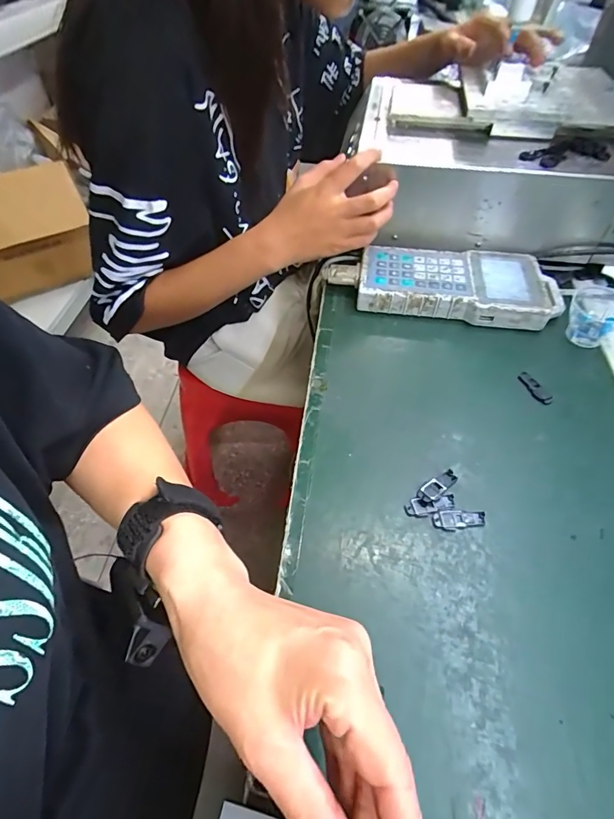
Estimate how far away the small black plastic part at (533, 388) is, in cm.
41.5
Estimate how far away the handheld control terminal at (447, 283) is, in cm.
49.3
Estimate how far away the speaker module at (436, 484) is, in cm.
34.5
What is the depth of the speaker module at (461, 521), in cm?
32.9
